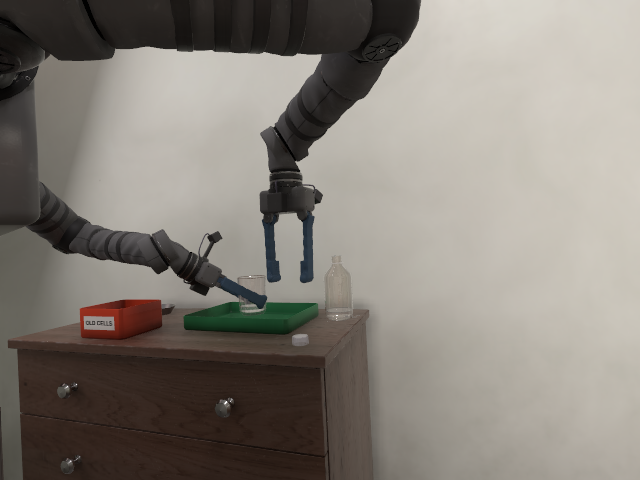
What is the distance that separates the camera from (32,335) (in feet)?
2.944

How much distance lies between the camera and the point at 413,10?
36.5 cm

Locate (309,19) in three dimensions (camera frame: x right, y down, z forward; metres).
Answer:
(-0.010, -0.206, 0.338)

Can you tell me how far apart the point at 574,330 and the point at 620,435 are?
0.889 feet

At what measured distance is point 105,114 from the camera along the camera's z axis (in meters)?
1.264

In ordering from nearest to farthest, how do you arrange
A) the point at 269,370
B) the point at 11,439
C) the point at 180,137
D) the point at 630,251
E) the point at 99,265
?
1. the point at 269,370
2. the point at 630,251
3. the point at 180,137
4. the point at 99,265
5. the point at 11,439

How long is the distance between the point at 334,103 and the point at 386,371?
78.8 centimetres

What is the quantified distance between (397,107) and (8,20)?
0.893 meters

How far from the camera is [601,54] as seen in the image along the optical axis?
0.893 m

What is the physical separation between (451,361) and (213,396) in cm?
63.2

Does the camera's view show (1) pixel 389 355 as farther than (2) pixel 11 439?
No

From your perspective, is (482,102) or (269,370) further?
(482,102)

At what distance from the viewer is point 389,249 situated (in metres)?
1.025

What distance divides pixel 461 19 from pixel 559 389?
3.284 ft

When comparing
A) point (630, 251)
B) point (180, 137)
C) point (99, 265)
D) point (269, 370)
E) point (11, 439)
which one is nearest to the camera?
point (269, 370)

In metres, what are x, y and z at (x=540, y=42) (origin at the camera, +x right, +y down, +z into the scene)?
(0.564, -0.505, 0.926)

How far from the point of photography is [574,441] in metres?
0.913

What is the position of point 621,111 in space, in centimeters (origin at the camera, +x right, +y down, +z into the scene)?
(73.6, -31.4, 88.3)

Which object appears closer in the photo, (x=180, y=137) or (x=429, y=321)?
(x=429, y=321)

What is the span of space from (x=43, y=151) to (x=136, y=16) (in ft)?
4.460

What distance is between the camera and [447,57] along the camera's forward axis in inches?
38.68

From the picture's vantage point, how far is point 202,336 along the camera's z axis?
2.629ft

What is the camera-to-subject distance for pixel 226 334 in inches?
31.84
